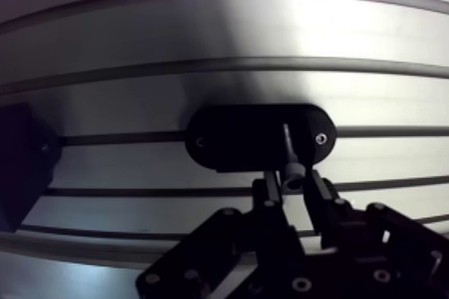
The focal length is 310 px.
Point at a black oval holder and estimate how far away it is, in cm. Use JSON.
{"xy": [227, 139], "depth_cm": 20.3}
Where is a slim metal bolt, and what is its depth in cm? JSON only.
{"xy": [288, 147], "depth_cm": 18.4}
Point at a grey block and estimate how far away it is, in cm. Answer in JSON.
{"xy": [5, 175], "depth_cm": 16.9}
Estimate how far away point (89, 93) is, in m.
0.198
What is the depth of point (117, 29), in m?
0.176
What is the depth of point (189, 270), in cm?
9.7
